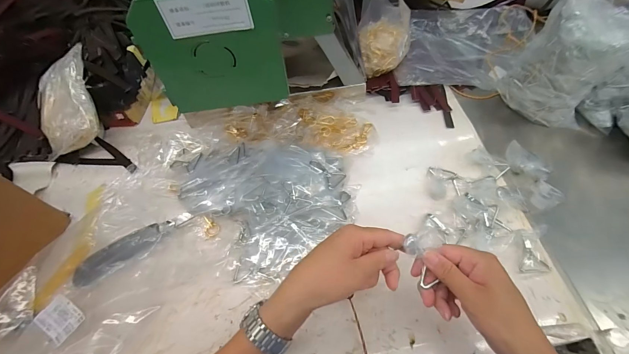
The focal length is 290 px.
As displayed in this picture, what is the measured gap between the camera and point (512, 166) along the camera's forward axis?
19.40 inches

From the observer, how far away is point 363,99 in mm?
606

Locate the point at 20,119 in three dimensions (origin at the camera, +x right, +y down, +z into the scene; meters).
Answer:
(-0.606, -0.118, 0.620)

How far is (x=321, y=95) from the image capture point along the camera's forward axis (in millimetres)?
619

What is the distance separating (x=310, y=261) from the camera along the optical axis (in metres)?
0.320

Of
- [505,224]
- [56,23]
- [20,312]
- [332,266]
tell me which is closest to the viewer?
[332,266]

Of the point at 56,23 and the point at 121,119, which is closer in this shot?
the point at 121,119

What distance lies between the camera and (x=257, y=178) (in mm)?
484

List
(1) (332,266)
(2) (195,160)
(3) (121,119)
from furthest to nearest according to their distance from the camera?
1. (3) (121,119)
2. (2) (195,160)
3. (1) (332,266)

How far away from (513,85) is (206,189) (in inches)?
23.60

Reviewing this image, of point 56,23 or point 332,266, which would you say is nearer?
point 332,266

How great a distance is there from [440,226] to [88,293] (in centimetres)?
49.8

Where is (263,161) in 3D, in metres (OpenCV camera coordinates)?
(-0.086, -0.026, 0.496)

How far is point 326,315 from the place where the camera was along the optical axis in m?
0.402

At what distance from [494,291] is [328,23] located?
437mm

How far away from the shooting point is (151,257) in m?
0.452

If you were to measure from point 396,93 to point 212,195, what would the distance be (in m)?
0.408

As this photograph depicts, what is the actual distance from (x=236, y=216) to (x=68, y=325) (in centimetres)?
24.2

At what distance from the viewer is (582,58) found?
431 millimetres

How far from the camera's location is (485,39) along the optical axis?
688 mm

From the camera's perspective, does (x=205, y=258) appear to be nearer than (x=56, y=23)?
Yes

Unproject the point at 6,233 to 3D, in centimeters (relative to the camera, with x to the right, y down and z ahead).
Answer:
(-46.3, 8.5, 45.0)

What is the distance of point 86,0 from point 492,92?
996 mm
